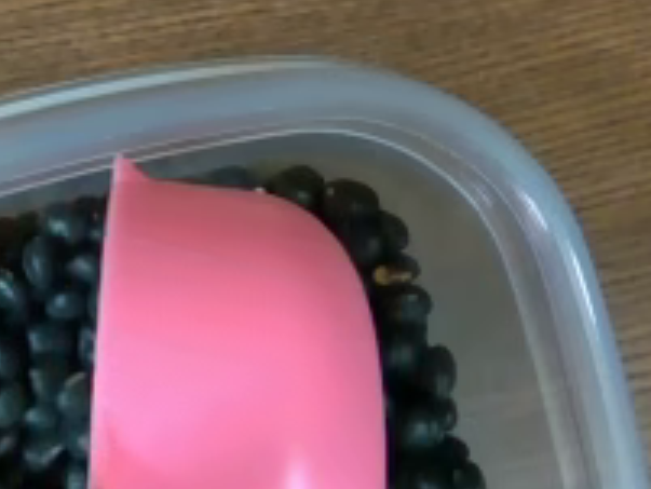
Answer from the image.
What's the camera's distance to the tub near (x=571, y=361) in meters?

0.163 m

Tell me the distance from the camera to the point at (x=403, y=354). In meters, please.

0.196 m

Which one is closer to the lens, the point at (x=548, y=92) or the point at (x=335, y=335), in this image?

The point at (x=335, y=335)

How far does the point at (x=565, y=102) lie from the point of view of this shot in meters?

0.237 m

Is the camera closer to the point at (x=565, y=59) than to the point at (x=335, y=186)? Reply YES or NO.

NO

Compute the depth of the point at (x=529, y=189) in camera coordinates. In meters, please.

0.159 m

